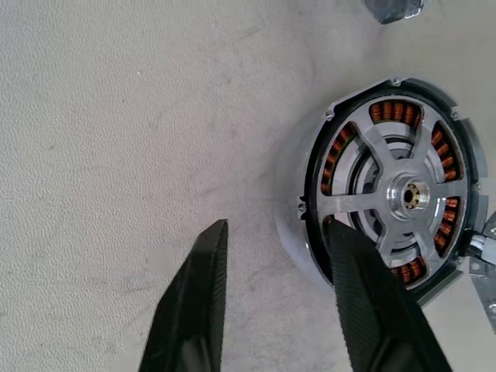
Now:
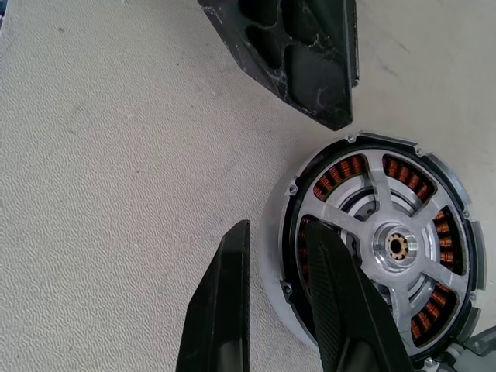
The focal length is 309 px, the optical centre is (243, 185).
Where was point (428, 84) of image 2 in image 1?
[474, 28]
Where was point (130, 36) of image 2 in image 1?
out of view
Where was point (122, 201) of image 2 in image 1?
[134, 24]
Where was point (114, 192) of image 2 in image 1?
[127, 12]
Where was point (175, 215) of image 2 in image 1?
[183, 58]
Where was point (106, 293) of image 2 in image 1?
[96, 107]
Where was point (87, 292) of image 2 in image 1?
[77, 99]
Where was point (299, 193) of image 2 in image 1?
moved
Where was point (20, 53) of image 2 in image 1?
out of view
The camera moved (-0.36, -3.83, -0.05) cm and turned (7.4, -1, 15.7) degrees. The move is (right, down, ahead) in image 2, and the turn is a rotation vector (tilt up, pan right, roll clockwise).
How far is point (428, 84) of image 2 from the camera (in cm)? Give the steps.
In image 1: (474, 28)
Lens distortion: small
Corrected for the turn = (474, 28) rotated by (-7.4, 1, -15.7) degrees = (423, 21)
Parallax in y = 21 - 84 = -63 px
Pixels from centre = 21 - 185 = -164 px
Depth = (focal length · move down - pixels from centre · move ahead) / parallax = (309 · (-3.83) - (-164) · (-0.05)) / (-63) = (-1183.47 - 8.2) / (-63) = -1191.67 / (-63) = 18.9 cm
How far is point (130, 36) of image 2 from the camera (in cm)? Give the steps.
In image 1: out of view, so can't triangulate
Estimated depth ≈ 13.8 cm
